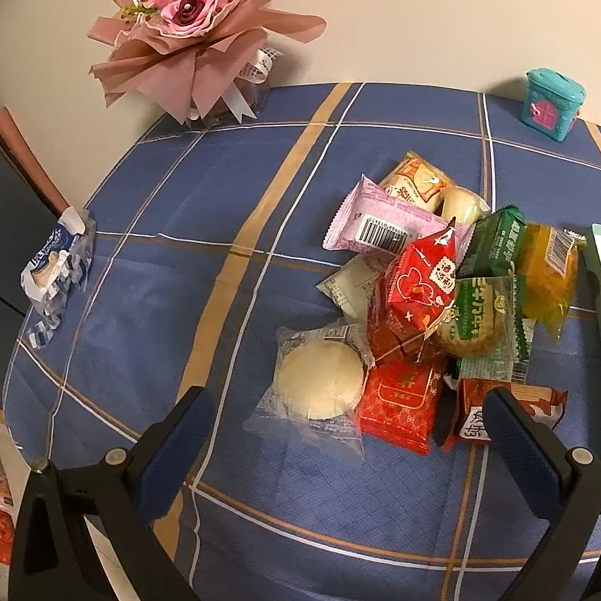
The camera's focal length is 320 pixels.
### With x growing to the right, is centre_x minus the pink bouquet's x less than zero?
No.

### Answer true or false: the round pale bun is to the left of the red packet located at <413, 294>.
True.

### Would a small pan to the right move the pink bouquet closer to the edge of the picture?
Yes.

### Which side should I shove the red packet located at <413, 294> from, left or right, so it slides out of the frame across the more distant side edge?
Right.

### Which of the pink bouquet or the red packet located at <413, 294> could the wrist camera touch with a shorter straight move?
The red packet.

